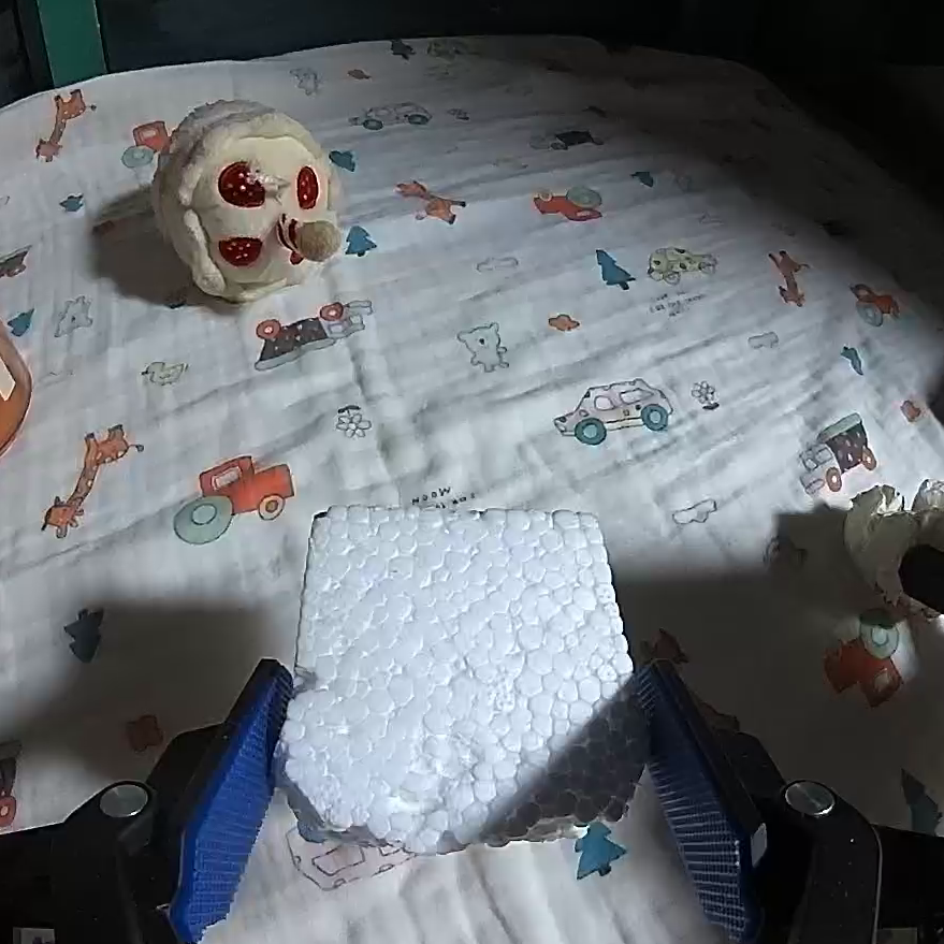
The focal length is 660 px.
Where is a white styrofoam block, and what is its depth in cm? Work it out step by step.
Position in the image: (458, 671)
Opposite edges: (294, 679), (641, 686)
Apparent span = sqrt((641 - 294)^2 + (686 - 679)^2) = 347 px
Physical span: about 6.0 cm
Distance from the camera = focal length * physical span / apparent span = 660 * 6.0 / 347 = 11.4 cm
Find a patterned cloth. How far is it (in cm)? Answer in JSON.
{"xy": [463, 311], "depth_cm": 29.3}
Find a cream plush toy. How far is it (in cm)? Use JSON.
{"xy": [248, 215], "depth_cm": 23.8}
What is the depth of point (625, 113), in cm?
43.6
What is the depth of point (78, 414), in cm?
24.5
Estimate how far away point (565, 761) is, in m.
0.103
